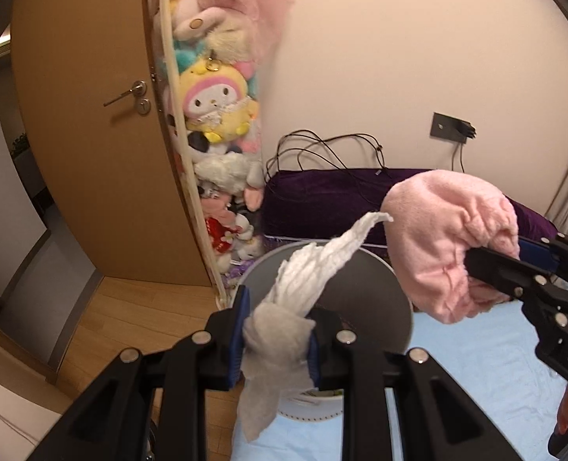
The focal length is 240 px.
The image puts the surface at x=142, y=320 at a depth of 103.0 centimeters.
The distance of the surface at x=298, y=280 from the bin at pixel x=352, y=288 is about 31.0 centimeters.
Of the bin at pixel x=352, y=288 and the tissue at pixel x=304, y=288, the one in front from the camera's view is the tissue.
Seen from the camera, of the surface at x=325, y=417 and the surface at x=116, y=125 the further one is the surface at x=116, y=125.
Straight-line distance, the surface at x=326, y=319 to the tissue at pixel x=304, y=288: 1.6 centimeters.
